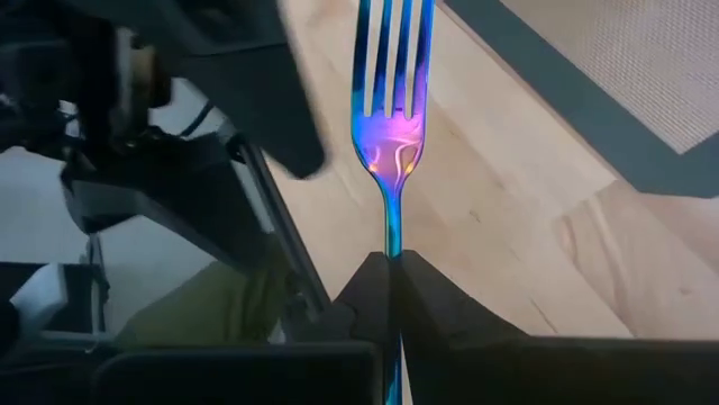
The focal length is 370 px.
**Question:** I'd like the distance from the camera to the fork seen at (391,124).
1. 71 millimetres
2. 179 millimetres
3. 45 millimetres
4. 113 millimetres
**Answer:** 4

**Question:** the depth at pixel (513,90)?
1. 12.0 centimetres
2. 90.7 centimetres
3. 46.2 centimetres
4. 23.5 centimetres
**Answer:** 4

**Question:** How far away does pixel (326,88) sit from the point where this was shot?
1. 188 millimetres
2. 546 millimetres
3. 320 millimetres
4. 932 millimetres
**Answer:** 3

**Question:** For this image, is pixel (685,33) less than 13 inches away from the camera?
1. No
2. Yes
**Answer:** 2

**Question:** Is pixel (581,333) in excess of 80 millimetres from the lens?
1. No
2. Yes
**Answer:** 2

